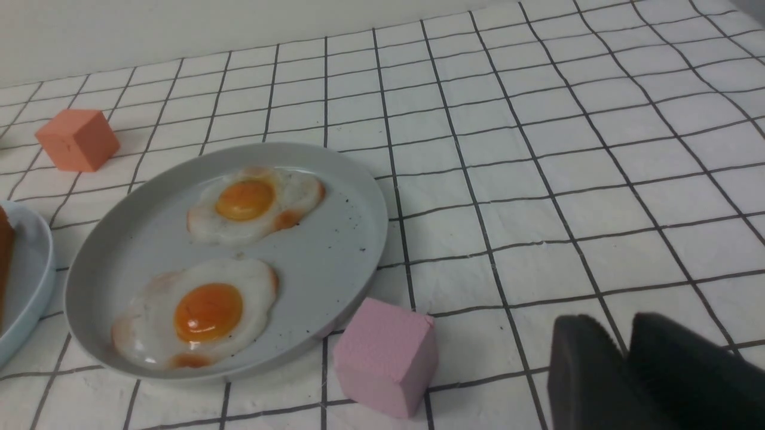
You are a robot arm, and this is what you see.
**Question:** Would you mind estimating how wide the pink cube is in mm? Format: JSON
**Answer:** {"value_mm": 48}

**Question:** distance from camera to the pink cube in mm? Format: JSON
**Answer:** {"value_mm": 228}

